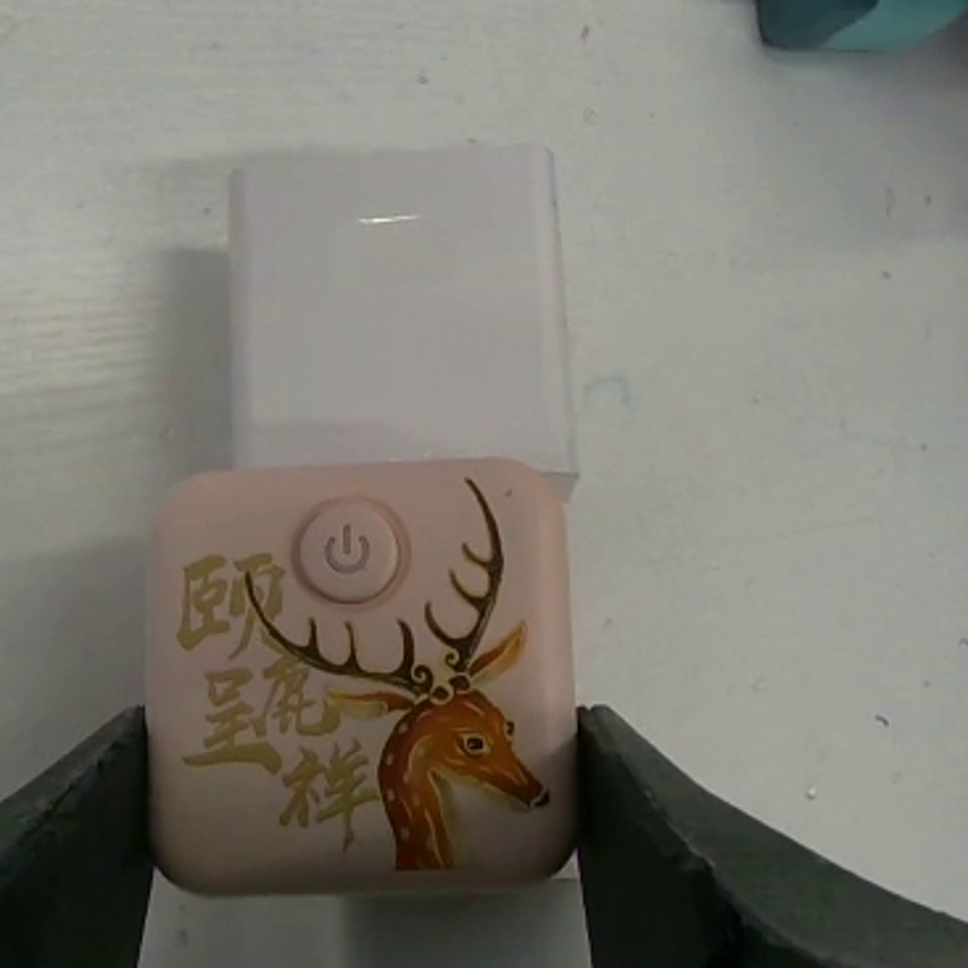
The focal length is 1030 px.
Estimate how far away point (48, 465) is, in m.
0.187
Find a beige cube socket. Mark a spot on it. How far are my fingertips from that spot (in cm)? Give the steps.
Where the fingertips would meet: pixel (374, 721), depth ≈ 14.8 cm
Beige cube socket: pixel (365, 713), depth ≈ 12.8 cm
Ahead = object depth - fingertip depth = 12.8 - 14.8 = -2.0 cm
Right of the fingertips ≈ 0.0 cm
Down from the fingertips ≈ -0.4 cm
Total distance = √(ahead² + right² + down²) = √((-2.0)² + 0.0² + (-0.4)²) = 2.0 cm
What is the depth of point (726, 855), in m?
0.090
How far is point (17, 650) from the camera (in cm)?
18.6
